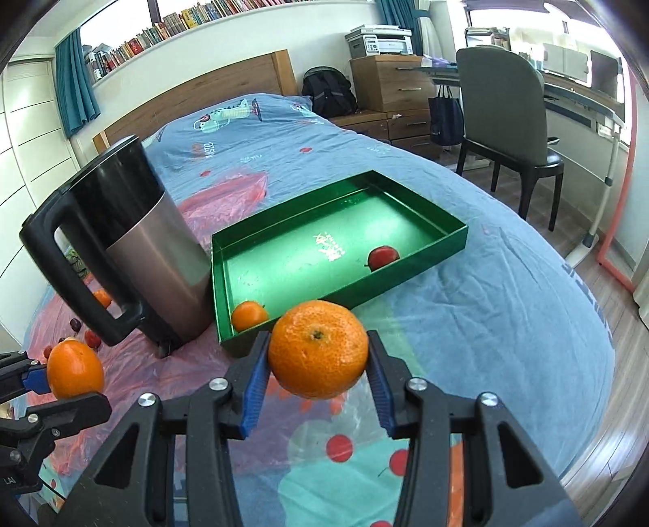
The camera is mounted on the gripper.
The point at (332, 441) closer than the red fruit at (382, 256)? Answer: yes
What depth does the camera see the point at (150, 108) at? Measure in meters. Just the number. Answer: 1.15
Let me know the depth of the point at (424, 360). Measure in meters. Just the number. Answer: 0.19
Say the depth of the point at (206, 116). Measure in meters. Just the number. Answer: 1.05
